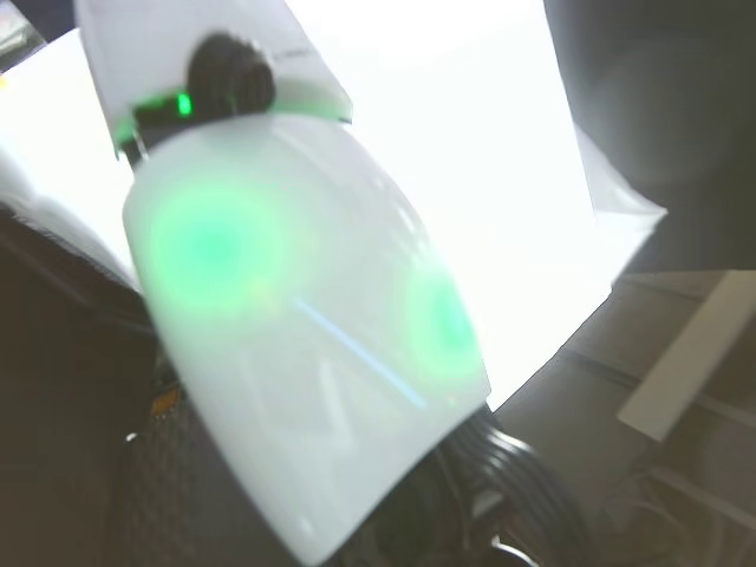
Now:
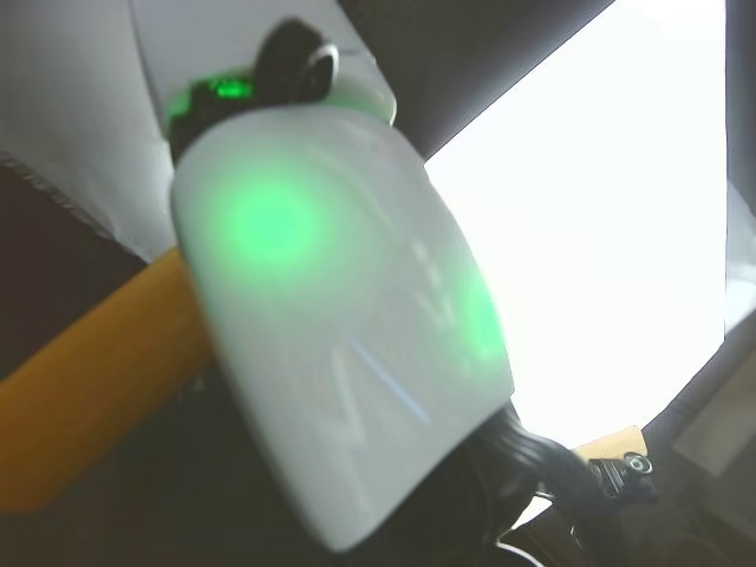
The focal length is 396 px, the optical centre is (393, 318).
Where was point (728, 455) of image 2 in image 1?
[667, 420]
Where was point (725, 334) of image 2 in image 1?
[607, 280]
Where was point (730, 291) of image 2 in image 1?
[601, 236]
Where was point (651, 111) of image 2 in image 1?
[475, 58]
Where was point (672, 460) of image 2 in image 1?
[619, 429]
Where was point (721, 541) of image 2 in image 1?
[665, 502]
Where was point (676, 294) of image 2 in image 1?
[543, 237]
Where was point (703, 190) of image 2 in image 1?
[548, 136]
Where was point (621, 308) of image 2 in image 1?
[486, 249]
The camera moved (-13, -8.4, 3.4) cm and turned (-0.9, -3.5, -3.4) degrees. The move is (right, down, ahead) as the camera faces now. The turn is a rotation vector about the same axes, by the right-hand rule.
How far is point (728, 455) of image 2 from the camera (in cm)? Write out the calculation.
Match in image 1: (667, 420)
Lens distortion: too large to triangulate
Estimated depth ≈ 178.2 cm
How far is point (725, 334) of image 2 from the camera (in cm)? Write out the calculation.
Match in image 1: (607, 280)
Lens distortion: too large to triangulate
Estimated depth ≈ 64.6 cm
